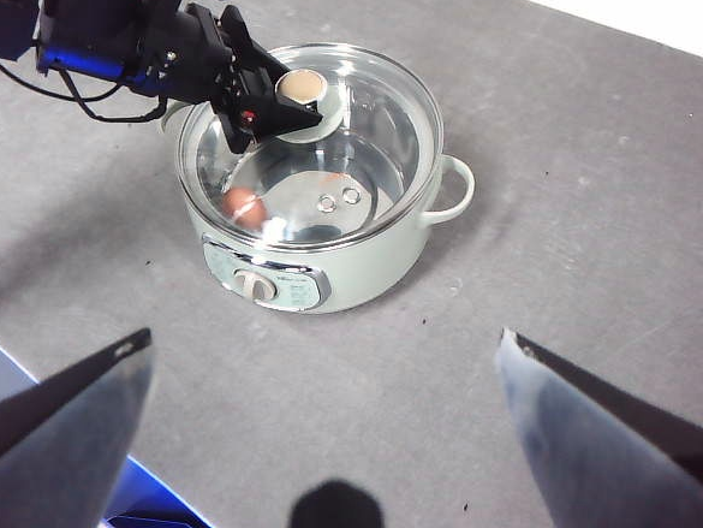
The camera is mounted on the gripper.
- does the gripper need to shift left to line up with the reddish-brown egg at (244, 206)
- yes
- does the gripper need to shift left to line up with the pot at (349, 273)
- no
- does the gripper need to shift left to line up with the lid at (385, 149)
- no
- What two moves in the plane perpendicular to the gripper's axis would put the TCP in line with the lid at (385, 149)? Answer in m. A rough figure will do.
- 0.06 meters to the right / 0.04 meters down
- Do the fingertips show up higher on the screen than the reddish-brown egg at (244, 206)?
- no
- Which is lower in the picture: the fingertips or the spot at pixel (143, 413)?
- the spot at pixel (143, 413)
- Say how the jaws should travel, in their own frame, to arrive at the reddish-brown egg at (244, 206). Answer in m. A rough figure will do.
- 0.08 meters to the left / 0.10 meters down / 0.41 meters forward
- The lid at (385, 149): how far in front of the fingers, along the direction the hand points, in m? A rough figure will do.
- 0.44 meters
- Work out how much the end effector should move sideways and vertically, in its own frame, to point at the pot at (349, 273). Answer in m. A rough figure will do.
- 0.02 meters to the right / 0.12 meters down
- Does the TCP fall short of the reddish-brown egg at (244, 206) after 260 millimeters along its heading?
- yes
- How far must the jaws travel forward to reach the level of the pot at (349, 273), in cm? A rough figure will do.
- 31 centimeters
